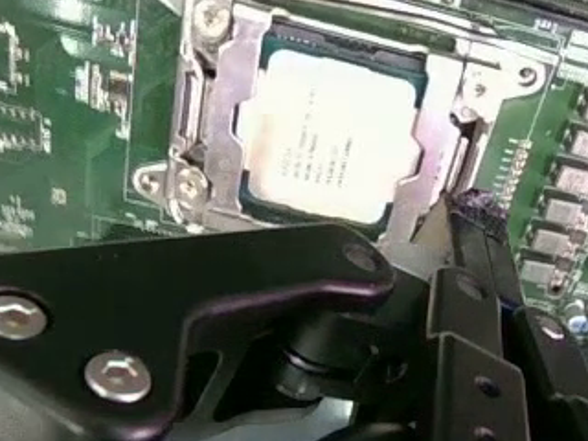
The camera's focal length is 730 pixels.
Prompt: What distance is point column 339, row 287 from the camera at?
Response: Estimated at 0.104 meters.

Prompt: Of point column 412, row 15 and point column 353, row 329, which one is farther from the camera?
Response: It's point column 412, row 15.

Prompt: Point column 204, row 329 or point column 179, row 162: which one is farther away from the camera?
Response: Point column 179, row 162 lies farther out.

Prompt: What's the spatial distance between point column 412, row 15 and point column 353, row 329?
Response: 0.105 meters or so.

